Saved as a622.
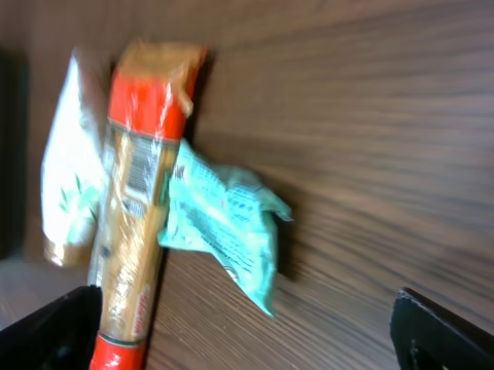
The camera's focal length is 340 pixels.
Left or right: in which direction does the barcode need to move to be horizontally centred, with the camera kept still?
right
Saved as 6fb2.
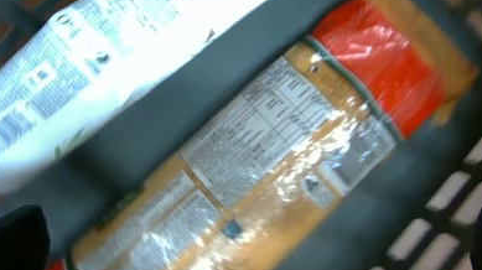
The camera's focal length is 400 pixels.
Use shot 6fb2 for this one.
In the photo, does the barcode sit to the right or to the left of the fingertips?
left
